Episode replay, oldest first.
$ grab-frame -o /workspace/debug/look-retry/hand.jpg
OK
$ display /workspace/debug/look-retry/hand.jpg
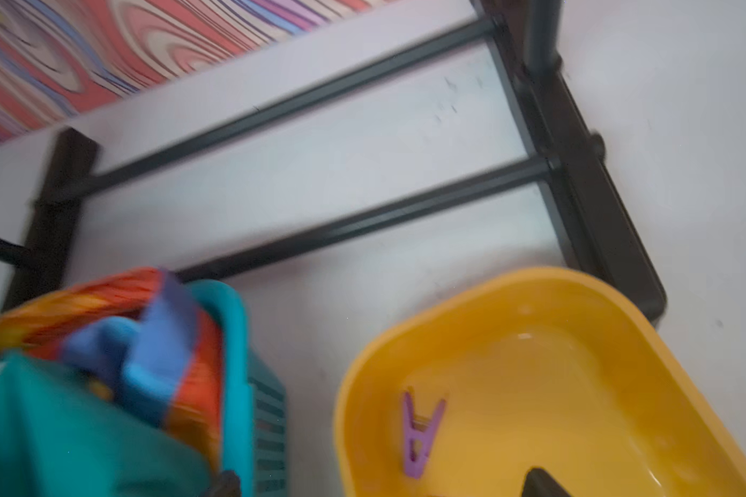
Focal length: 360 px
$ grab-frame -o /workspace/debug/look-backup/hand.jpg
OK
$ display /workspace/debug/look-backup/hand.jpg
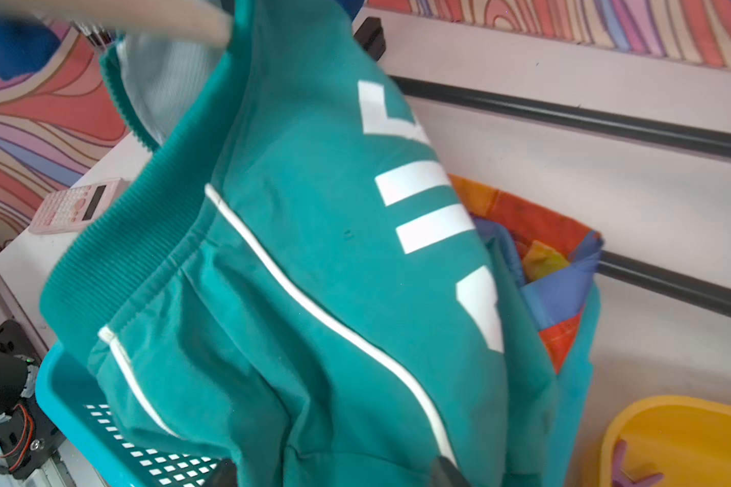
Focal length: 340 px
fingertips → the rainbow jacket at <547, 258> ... 0.193m
